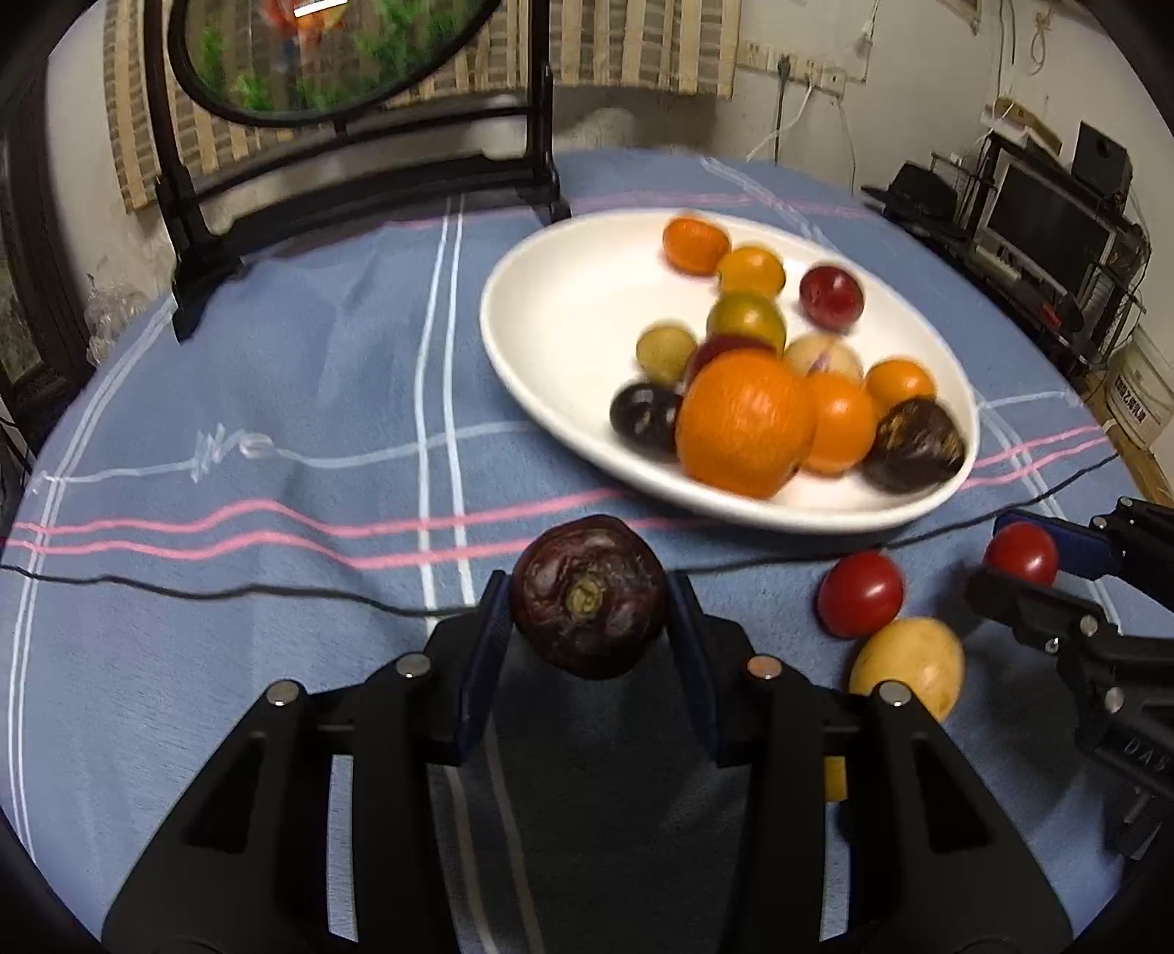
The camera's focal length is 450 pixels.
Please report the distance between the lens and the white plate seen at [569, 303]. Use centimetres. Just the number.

23.1

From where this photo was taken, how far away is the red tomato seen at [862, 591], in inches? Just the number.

4.7

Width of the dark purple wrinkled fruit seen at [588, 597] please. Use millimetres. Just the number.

40

